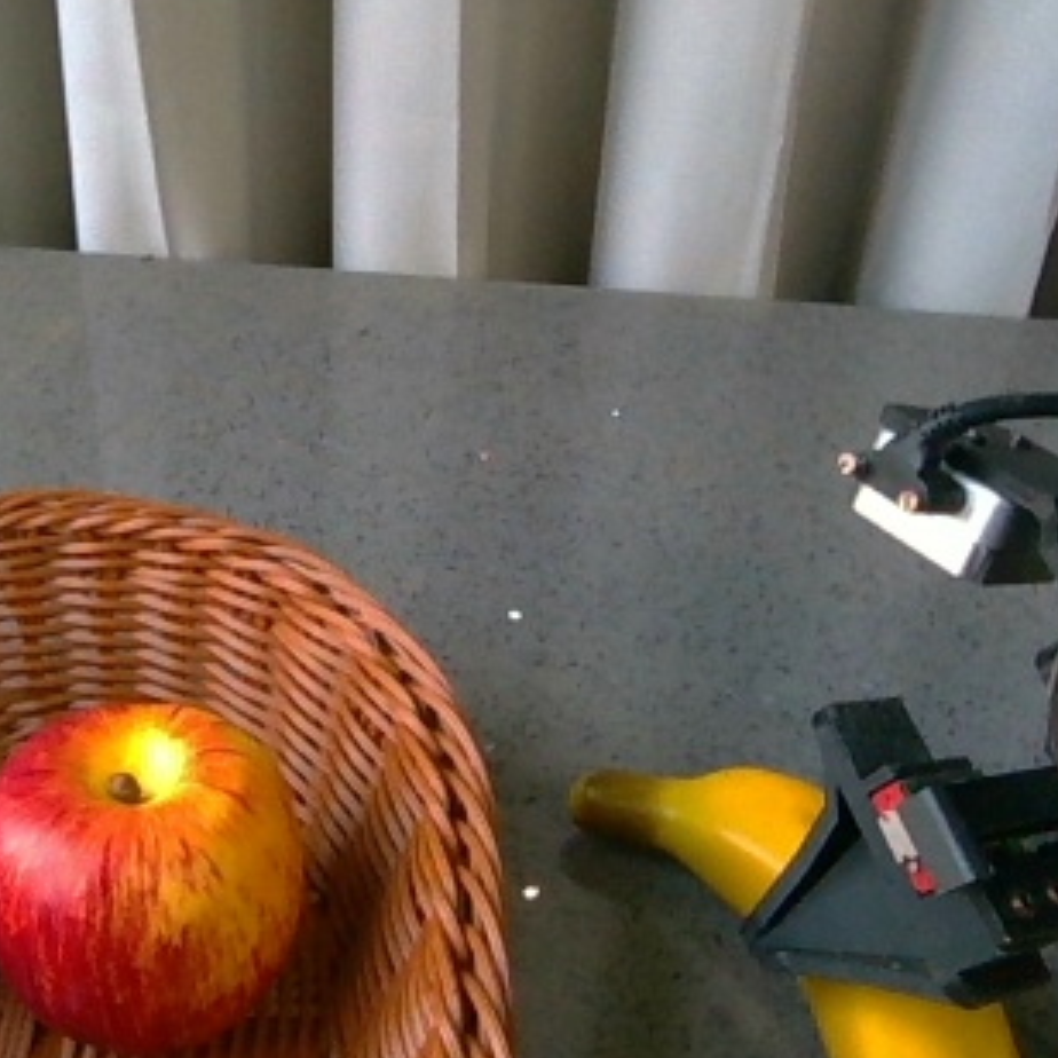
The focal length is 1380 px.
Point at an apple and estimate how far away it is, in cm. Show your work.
Pixel: (135, 833)
Endpoints: (137, 705), (137, 1052)
Size in pixels = 1052 - 705 = 347 px
Actual size ~ 7.3 cm
Depth = focal length * actual size / size in pixels = 1380 * 7.3 / 347 = 29.0 cm
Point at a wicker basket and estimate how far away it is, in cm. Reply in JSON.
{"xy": [60, 595], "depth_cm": 40.6}
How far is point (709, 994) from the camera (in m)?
0.351
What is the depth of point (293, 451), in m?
0.564
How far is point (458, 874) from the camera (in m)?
0.293
